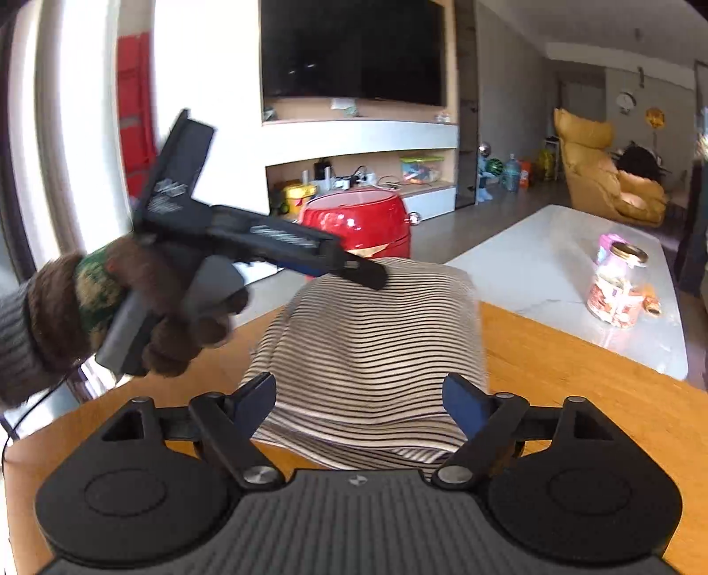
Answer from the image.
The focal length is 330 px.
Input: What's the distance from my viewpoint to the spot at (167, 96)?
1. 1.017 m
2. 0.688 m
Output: 1. 1.017 m
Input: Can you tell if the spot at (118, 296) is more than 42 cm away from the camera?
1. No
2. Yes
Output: 1. No
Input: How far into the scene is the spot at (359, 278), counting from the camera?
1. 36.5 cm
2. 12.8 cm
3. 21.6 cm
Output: 3. 21.6 cm
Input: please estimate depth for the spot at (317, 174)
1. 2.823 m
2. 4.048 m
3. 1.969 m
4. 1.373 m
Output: 3. 1.969 m
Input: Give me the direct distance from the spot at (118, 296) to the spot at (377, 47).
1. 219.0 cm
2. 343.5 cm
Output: 1. 219.0 cm
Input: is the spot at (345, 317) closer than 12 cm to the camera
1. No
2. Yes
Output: 1. No
